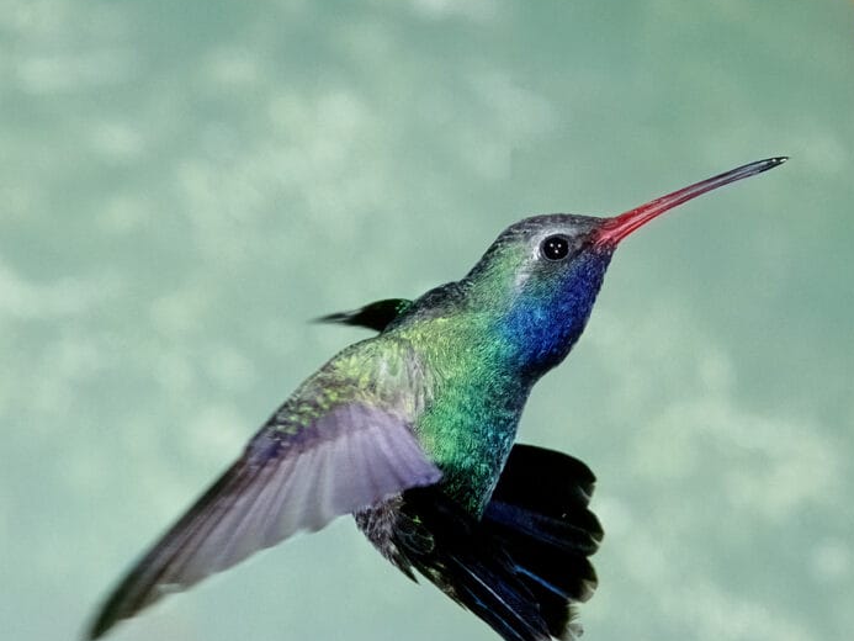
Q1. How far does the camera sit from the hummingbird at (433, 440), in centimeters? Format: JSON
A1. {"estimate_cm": 22.7}

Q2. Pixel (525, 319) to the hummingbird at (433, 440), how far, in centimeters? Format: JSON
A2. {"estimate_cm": 1.9}

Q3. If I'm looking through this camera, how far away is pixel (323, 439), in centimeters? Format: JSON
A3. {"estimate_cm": 21.6}

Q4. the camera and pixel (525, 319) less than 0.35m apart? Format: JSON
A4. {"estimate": true}

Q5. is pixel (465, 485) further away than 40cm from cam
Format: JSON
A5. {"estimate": false}

